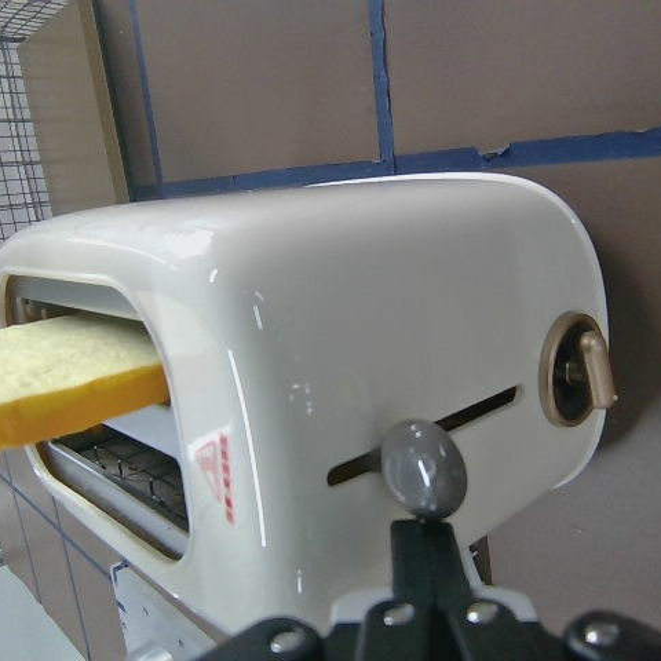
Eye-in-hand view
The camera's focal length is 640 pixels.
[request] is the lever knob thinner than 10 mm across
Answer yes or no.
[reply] no
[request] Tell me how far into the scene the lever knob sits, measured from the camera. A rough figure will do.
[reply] ~152 mm
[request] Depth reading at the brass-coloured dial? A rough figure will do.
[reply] ~217 mm
